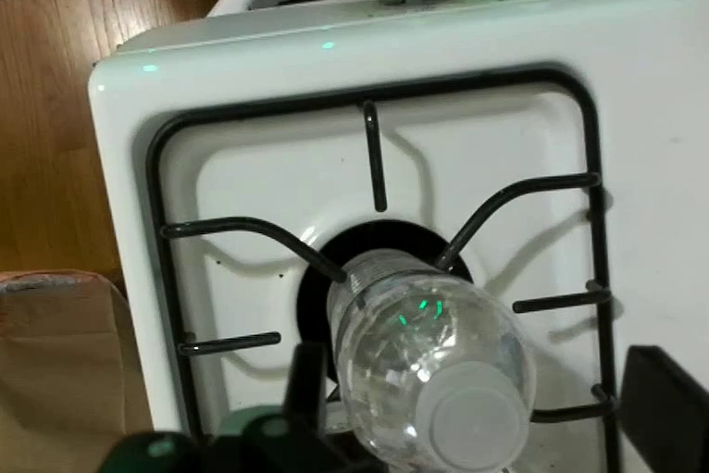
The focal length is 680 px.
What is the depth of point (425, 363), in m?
0.188
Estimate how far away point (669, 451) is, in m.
0.142
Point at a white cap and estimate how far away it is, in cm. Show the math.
Position in the image: (471, 410)
Edges: (428, 379), (516, 457)
Size in pixels = sqrt((516 - 428)^2 + (457 - 379)^2) = 118 px
True size ≈ 3.0 cm
Depth = focal length * true size / size in pixels = 680 * 3.0 / 118 = 17.3 cm
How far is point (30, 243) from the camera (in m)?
1.297
